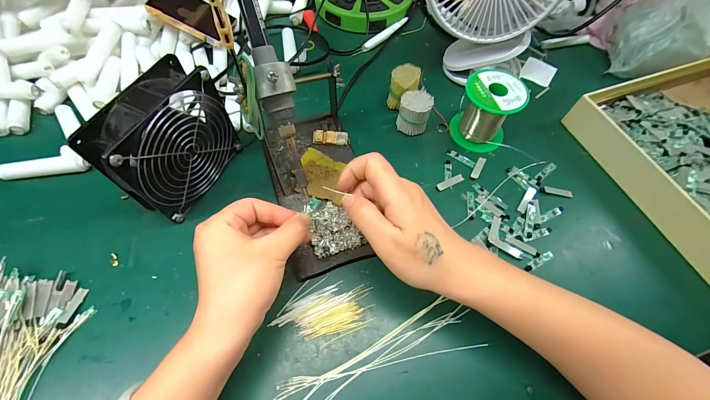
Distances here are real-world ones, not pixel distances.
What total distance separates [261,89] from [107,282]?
250 mm

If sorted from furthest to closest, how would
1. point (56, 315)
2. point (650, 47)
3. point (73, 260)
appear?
point (650, 47) → point (73, 260) → point (56, 315)

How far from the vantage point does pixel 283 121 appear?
0.785 ft

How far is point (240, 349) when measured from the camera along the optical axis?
8.25 inches

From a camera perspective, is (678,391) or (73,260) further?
(73,260)

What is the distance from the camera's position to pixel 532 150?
39.4cm

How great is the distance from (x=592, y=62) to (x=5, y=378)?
2.528 ft

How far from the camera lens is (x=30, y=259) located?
310mm

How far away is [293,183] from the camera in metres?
0.347

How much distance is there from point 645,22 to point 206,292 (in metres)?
0.625

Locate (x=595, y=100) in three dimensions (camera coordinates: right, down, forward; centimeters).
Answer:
(29.7, -12.2, 38.3)

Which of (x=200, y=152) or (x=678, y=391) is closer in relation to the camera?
(x=678, y=391)

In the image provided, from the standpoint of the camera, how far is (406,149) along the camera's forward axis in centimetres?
39.1

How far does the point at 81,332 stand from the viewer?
27.9cm

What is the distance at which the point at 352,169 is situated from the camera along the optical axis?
0.254 meters

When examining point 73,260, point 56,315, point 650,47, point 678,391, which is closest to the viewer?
point 678,391

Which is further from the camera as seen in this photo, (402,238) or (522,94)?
(522,94)

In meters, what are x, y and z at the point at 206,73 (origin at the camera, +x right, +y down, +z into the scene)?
(-0.135, -0.115, 0.282)

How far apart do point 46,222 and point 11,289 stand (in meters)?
0.096

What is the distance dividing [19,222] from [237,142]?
0.239m

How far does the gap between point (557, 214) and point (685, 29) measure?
33.3cm

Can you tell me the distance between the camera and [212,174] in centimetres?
34.6

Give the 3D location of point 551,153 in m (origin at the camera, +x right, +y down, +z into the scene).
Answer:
(0.246, -0.059, 0.389)
